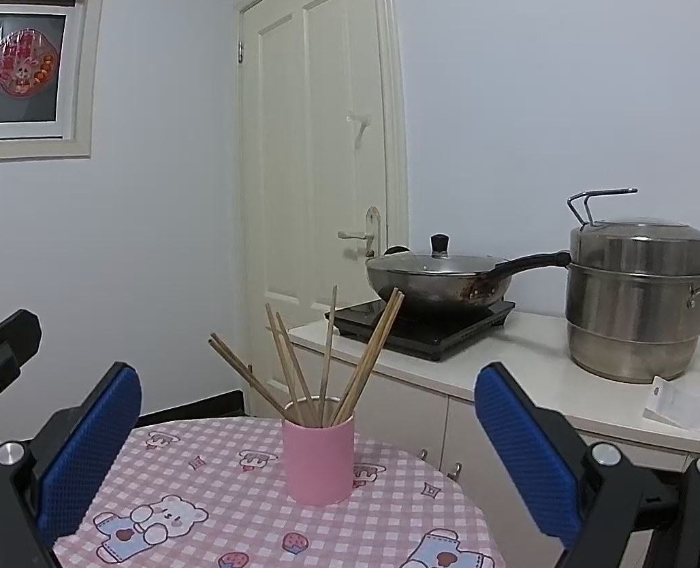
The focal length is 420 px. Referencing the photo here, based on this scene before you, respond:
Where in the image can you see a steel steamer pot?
[639,299]

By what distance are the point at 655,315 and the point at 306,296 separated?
1276 millimetres

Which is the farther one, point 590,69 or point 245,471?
point 590,69

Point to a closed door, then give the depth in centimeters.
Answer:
(319,184), 148.7 centimeters

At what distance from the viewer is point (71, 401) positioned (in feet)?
4.808

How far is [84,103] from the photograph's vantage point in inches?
53.51

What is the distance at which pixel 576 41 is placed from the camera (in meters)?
0.785

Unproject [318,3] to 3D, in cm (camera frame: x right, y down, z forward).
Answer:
(-9.7, -106.1, 134.6)

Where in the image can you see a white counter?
[546,380]

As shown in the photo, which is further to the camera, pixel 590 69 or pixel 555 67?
pixel 555 67

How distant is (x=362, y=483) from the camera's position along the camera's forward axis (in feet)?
1.585

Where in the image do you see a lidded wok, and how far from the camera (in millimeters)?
[434, 278], 762 millimeters

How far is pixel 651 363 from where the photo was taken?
1.711 ft

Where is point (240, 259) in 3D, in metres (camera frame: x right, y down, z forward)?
(-0.515, -0.113, 1.935)

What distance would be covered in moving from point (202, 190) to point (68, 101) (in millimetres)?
751

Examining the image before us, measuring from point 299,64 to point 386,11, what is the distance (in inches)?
18.08

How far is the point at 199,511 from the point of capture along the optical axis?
410 mm

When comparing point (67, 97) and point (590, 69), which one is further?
point (67, 97)

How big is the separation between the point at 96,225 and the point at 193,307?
590 mm

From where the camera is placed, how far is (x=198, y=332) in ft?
6.153

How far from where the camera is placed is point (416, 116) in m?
1.156
